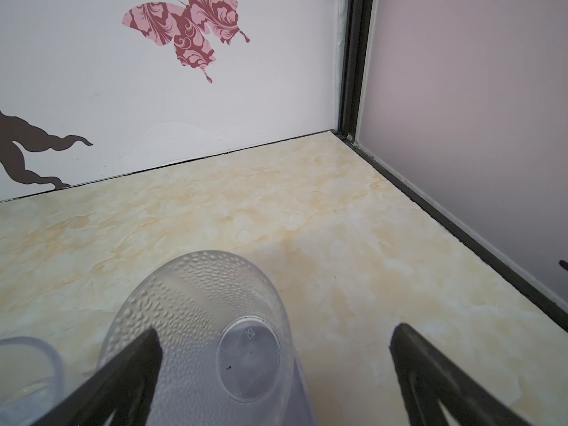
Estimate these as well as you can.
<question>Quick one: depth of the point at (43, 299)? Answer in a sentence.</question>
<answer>Its depth is about 0.234 meters.</answer>
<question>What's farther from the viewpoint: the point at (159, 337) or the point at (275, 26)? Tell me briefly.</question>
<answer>Probably the point at (275, 26).</answer>
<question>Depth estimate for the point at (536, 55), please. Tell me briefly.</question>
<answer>0.222 meters, roughly.</answer>
